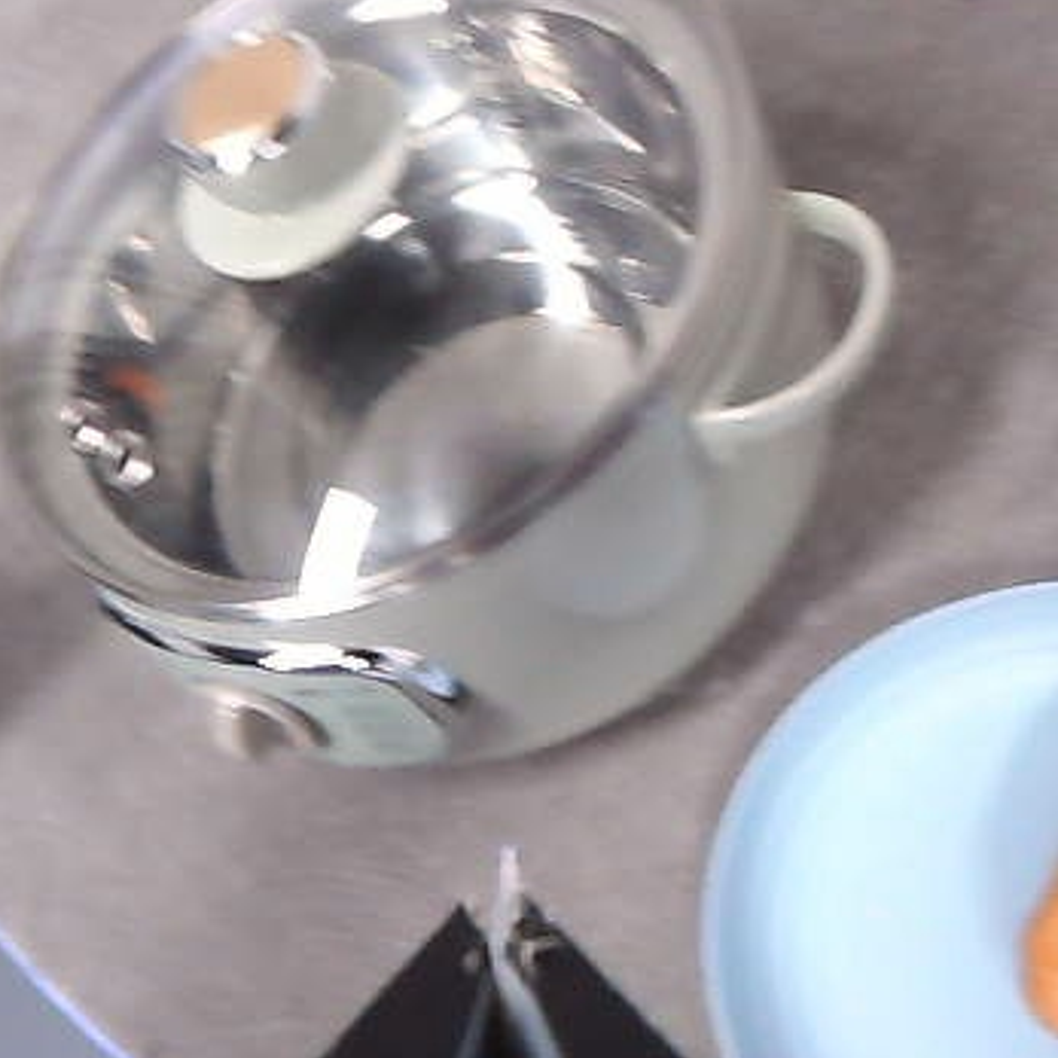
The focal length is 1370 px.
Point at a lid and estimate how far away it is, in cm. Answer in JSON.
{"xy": [513, 126], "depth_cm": 46.3}
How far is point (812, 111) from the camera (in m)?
0.529
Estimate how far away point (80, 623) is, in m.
0.562
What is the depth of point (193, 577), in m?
0.381
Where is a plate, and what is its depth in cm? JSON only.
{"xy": [907, 809], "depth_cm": 40.7}
